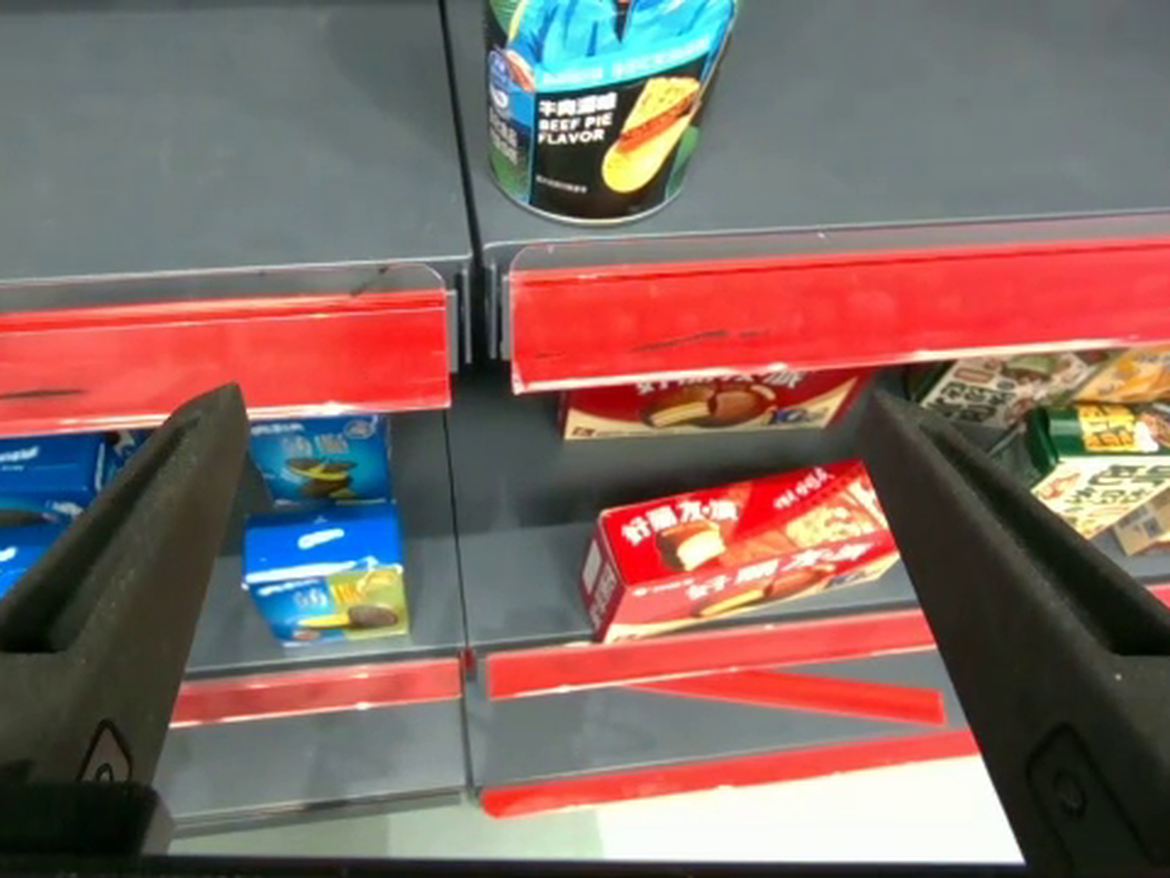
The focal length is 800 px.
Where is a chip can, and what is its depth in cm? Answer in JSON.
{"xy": [598, 62], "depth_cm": 20.6}
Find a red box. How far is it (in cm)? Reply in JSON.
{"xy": [712, 552], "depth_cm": 52.1}
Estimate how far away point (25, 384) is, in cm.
24.0
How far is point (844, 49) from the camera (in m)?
0.298
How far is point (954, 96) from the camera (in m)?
0.286
